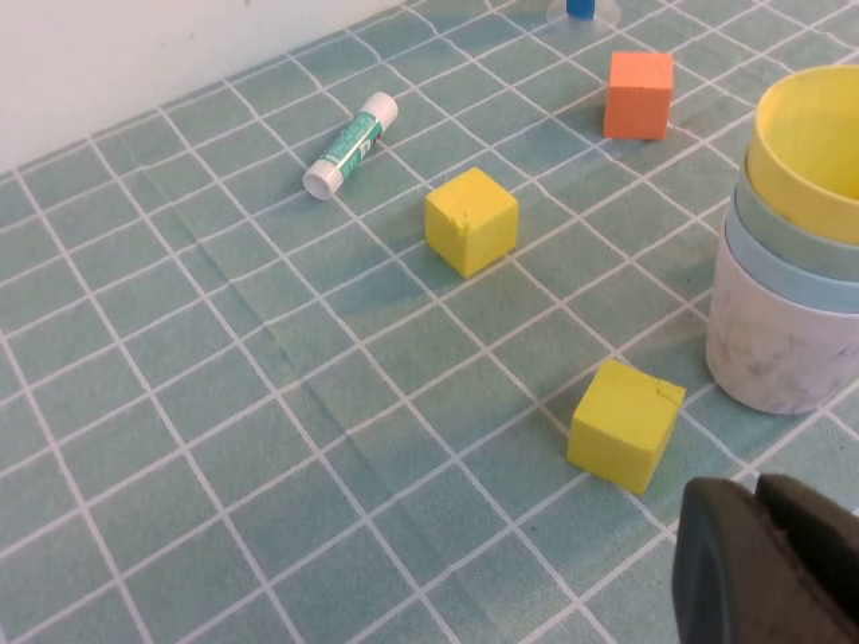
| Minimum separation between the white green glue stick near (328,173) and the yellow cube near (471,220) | 7.1 centimeters |
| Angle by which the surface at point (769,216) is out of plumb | 2 deg |
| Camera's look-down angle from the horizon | 50 deg |
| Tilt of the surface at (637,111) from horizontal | 89 deg |
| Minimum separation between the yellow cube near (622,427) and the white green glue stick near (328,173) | 20.4 centimeters |
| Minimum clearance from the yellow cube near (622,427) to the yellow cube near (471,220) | 10.0 centimeters |
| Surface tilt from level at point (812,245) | 89 deg |
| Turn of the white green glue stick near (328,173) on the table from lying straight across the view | 60 deg |
